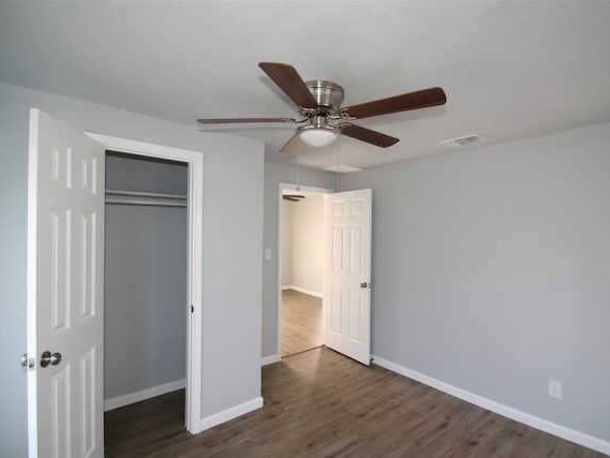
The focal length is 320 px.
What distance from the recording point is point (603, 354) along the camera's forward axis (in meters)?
2.32

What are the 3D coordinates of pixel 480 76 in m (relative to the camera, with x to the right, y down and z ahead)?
(0.92, -0.80, 1.64)

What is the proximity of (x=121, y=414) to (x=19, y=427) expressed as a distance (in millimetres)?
1069

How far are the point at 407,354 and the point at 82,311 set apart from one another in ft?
10.5

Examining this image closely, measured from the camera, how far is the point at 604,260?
232cm

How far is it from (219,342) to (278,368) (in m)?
1.37

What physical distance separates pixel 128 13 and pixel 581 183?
10.2 feet

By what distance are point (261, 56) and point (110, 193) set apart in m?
1.99

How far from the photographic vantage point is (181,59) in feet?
5.04

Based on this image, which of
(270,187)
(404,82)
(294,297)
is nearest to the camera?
(404,82)

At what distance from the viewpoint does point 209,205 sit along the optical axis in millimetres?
2574

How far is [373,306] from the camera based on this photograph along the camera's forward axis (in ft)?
13.2

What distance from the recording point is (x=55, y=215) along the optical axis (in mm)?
1566

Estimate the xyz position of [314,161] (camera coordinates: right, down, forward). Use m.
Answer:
(0.11, -0.80, 3.73)

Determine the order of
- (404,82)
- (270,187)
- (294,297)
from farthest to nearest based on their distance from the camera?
1. (294,297)
2. (270,187)
3. (404,82)

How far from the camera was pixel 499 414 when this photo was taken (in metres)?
2.83

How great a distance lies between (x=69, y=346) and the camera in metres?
1.69

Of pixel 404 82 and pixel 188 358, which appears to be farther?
pixel 188 358

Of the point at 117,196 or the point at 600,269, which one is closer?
the point at 600,269

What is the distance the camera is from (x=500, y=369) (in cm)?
287

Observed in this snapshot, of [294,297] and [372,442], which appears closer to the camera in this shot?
[372,442]

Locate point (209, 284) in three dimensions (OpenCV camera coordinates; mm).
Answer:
(-780, 457, 2582)

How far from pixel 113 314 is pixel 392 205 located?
3.15 m
